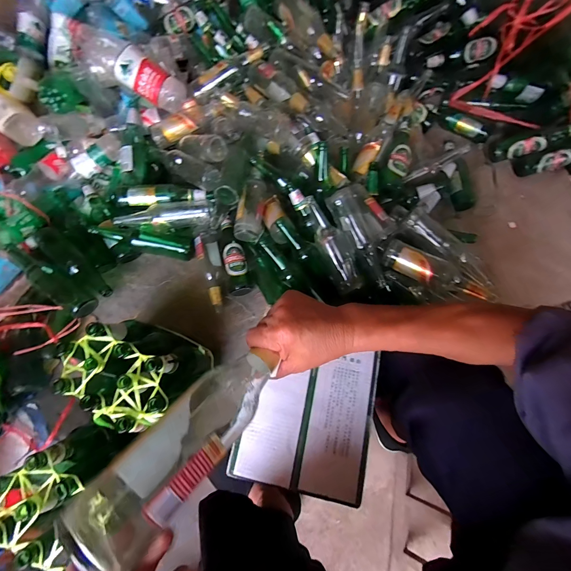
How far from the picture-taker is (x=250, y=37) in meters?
0.826

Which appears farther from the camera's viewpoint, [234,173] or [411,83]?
[411,83]

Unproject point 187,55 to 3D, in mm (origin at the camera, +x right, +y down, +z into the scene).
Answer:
(-310, -725, 893)

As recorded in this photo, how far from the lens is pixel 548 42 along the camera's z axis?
2.702 ft

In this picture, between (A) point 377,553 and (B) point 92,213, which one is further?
(B) point 92,213

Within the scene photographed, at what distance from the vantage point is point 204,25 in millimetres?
882

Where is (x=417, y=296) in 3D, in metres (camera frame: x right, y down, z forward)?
(0.327, 0.028, 0.703)

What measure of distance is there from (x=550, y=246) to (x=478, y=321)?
2.771 feet

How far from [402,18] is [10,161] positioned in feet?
4.036

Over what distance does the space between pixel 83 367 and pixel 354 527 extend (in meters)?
0.684

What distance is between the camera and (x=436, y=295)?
70.9 centimetres

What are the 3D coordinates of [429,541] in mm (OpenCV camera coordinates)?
(331, 590, 654)

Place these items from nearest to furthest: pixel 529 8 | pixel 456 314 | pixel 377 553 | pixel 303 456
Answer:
1. pixel 456 314
2. pixel 303 456
3. pixel 377 553
4. pixel 529 8

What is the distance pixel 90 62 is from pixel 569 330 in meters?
1.157

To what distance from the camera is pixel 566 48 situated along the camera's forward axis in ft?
2.684

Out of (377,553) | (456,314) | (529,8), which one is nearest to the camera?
(456,314)

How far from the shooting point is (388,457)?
695 millimetres

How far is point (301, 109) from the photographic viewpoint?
2.367 ft

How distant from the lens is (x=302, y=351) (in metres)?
0.311

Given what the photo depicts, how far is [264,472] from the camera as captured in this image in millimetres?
458

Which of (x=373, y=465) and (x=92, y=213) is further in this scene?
(x=92, y=213)

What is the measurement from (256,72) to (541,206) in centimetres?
97.7

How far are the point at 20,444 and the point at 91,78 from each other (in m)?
0.976
